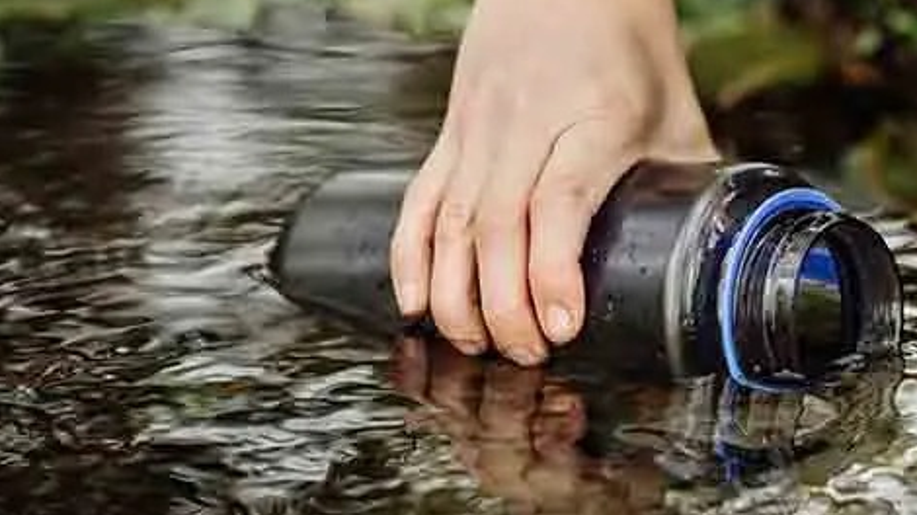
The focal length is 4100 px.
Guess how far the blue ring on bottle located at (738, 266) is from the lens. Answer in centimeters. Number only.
138.9

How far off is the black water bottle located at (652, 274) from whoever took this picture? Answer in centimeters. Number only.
139.7

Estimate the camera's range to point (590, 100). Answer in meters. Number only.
1.438

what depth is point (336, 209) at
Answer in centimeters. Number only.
148.8

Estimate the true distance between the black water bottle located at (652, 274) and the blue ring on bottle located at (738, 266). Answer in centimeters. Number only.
3.1

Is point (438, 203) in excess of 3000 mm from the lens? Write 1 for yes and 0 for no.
0

